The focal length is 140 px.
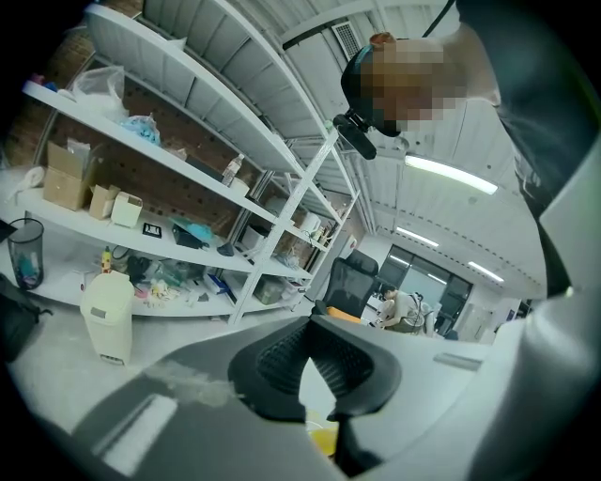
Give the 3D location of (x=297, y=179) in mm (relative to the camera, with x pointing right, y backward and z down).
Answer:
(-58, -1196, -566)

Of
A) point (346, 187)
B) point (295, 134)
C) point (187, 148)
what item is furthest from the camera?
point (346, 187)

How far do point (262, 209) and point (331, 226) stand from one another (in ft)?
5.328

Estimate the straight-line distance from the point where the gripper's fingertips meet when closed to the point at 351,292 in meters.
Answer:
1.232

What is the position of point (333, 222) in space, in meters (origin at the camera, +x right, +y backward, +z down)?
(0.515, -2.382, -0.366)

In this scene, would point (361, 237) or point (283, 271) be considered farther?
point (361, 237)

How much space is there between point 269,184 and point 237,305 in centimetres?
125.3

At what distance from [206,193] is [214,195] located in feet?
0.270

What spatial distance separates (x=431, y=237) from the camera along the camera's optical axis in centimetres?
307.6

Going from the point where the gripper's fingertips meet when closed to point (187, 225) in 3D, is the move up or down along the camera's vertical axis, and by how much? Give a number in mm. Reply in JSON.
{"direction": "up", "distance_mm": 160}

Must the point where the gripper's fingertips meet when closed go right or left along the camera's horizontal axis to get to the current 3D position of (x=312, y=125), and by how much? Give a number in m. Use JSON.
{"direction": "right", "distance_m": 0.062}

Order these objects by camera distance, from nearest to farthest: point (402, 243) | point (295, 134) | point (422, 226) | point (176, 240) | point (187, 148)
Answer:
1. point (176, 240)
2. point (187, 148)
3. point (295, 134)
4. point (422, 226)
5. point (402, 243)

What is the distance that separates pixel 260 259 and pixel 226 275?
2.227ft

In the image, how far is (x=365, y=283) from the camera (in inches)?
49.09

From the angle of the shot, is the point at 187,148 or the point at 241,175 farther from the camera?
the point at 241,175

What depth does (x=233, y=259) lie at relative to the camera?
947mm

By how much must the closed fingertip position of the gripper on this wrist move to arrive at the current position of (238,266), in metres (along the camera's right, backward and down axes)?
(-0.461, -0.829, 0.107)

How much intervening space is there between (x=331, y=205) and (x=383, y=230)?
3024 millimetres

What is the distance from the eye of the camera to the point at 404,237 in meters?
4.204

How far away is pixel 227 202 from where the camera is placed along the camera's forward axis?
126.5 centimetres

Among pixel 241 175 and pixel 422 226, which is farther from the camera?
pixel 422 226

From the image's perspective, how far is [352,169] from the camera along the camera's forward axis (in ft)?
7.143

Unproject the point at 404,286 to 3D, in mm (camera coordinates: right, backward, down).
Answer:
(3351, -4062, 1420)

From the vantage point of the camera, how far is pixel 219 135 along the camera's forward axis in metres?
0.897

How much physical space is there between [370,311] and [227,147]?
199.08 inches

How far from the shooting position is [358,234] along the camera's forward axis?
4.466m

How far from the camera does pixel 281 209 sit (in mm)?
1437
